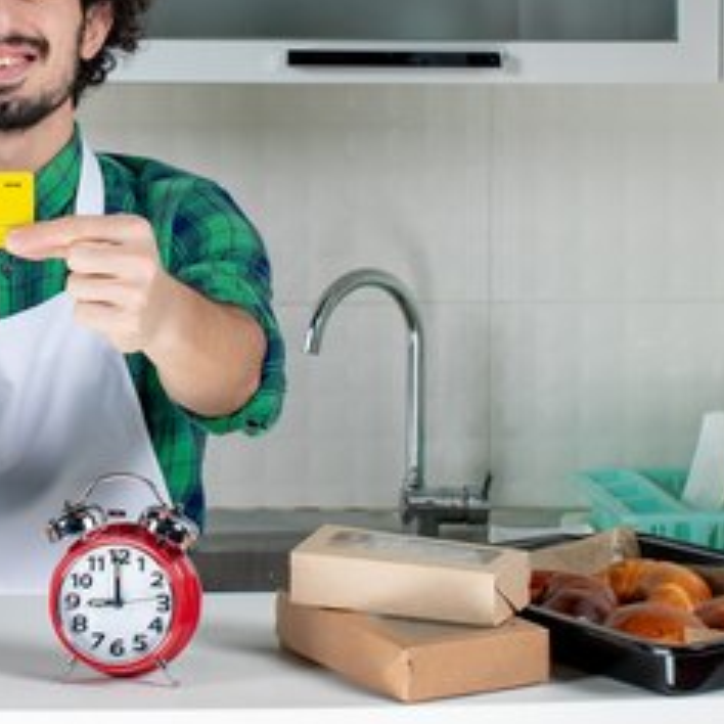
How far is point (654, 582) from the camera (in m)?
1.72
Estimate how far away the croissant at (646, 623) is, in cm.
161.4
